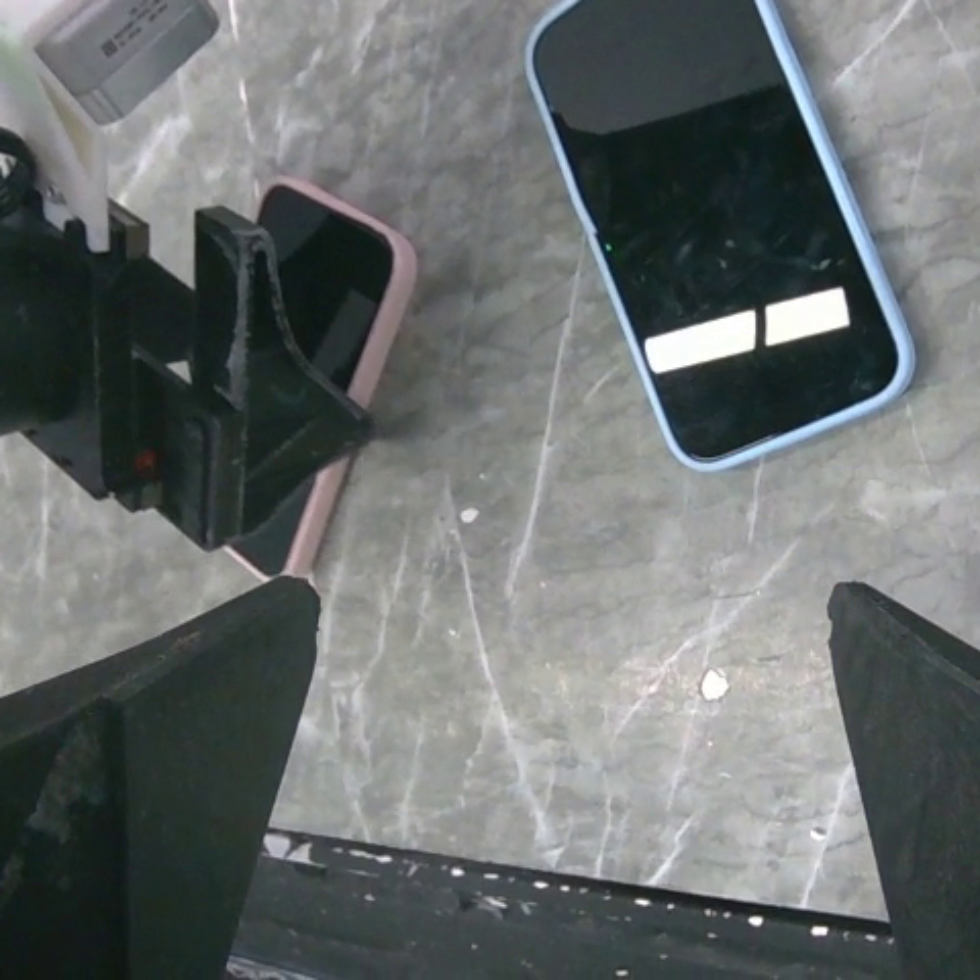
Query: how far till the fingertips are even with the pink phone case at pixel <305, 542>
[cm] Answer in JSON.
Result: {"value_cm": 12.6}
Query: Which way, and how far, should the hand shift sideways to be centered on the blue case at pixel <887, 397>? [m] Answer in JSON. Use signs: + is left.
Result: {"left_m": -0.082}
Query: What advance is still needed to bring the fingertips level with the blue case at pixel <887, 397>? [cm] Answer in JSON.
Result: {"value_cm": 9.0}
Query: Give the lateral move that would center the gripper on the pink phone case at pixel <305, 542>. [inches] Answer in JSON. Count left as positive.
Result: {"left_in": 4.4}
